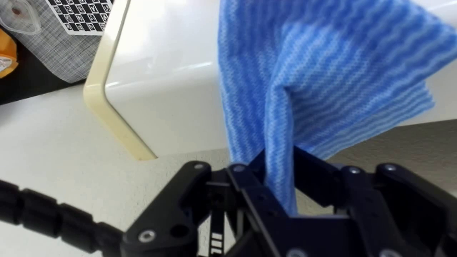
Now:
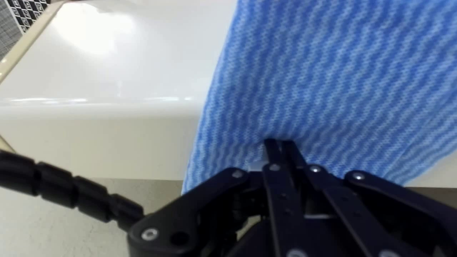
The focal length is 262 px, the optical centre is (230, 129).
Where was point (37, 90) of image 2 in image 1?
[155, 62]
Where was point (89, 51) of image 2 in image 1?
[192, 11]
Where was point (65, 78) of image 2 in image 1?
[180, 43]
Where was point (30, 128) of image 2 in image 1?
[155, 104]
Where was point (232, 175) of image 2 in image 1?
on the gripper
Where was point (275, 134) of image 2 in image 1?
moved
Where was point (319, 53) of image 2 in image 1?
out of view
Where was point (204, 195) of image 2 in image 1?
on the gripper
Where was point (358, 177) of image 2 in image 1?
on the gripper
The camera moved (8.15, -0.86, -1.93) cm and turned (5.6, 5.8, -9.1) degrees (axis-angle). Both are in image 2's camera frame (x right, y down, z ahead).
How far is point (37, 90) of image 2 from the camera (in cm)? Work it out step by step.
Match in image 1: (155, 62)
Lens distortion: small
Corrected for the turn = (155, 62) rotated by (-5.6, -5.8, 9.1) degrees = (137, 74)
Parallax in x = 137 − 37 = 100 px
Pixels from centre = 137 − 230 = -93 px
Depth = (focal length × move right − pixels from centre × move ahead) / parallax = (262 × 8.15 − (-93) × (-1.93)) / 100 = (2135.3 − 179.49) / 100 = 1955.81 / 100 = 19.6 cm
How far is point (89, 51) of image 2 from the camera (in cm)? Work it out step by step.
Match in image 1: (192, 11)
Lens distortion: small
Corrected for the turn = (192, 11) rotated by (-5.6, -5.8, 9.1) degrees = (183, 32)
Parallax in x = 183 − 89 = 94 px
Pixels from centre = 183 − 230 = -47 px
Depth = (focal length × move right − pixels from centre × move ahead) / parallax = (262 × 8.15 − (-47) × (-1.93)) / 94 = (2135.3 − 90.71) / 94 = 2044.59 / 94 = 21.8 cm
